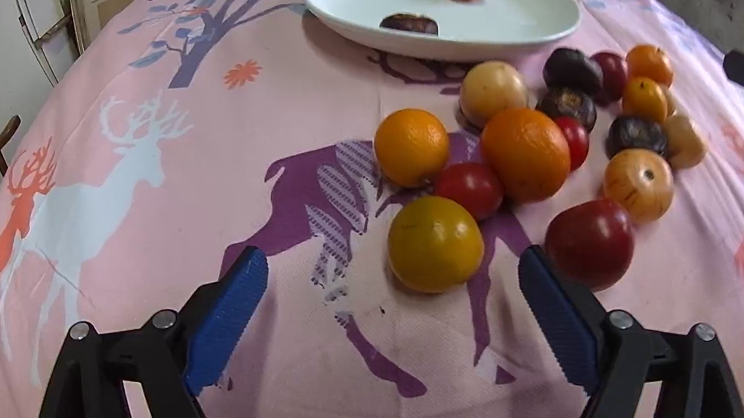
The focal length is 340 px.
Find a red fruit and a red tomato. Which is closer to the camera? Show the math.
Red fruit: pixel (590, 239), depth ≈ 11.2 cm
Red tomato: pixel (472, 185), depth ≈ 14.2 cm
Compare the depths: 11.2 < 14.2
Closer: red fruit
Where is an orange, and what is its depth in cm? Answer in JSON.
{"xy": [523, 146], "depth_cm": 13.9}
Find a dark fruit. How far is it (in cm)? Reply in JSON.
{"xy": [566, 69], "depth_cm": 18.8}
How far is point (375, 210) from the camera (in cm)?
16.0
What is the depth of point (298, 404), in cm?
9.9
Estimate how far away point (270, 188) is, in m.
0.17
